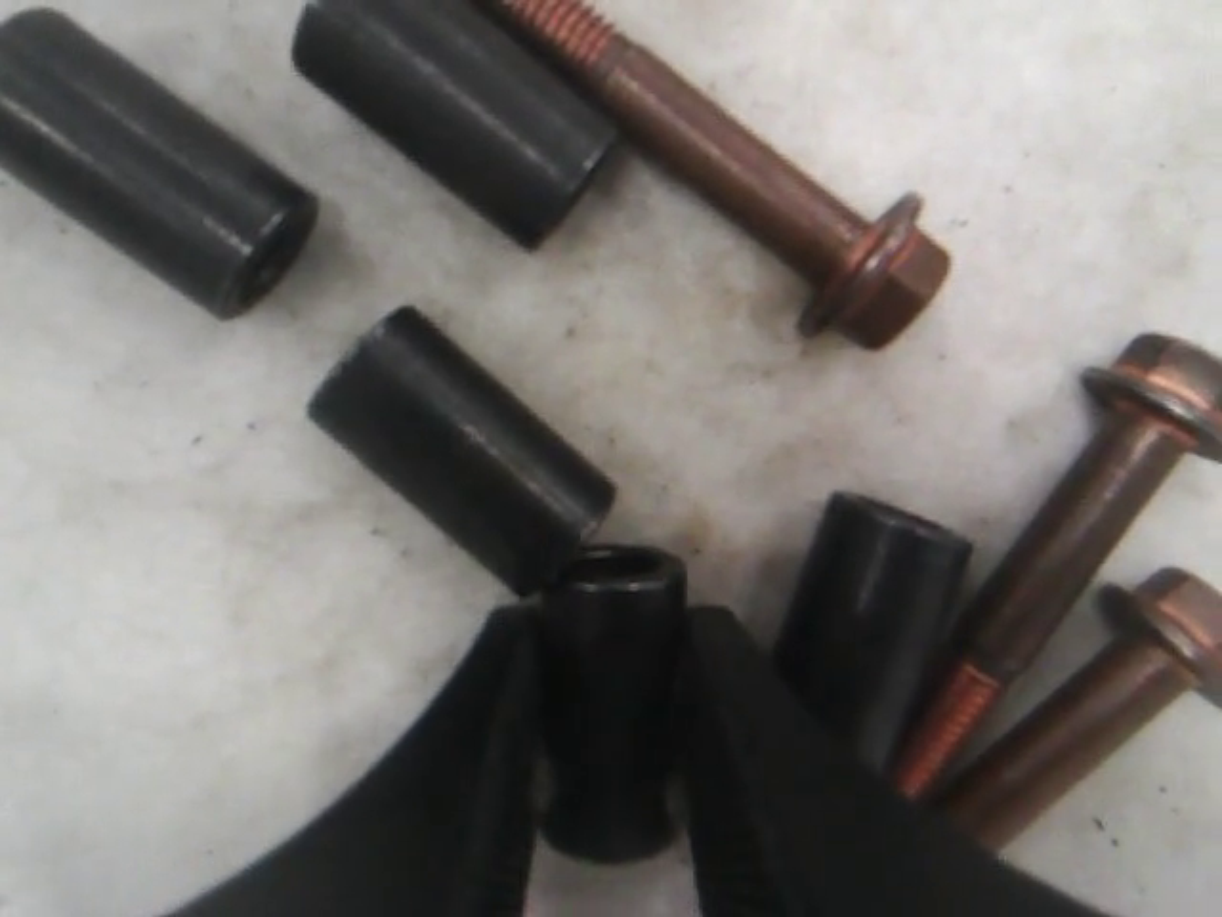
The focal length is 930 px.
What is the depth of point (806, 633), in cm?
11.0
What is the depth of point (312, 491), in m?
0.116
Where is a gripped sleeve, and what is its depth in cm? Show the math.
Pixel: (613, 717)
Edge pixels: (612, 545), (612, 862)
Apparent span = 862 - 545 = 317 px
Physical span ~ 3.6 cm
Distance from the camera = focal length * physical span / apparent span = 930 * 3.6 / 317 = 10.6 cm
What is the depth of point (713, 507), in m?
0.121
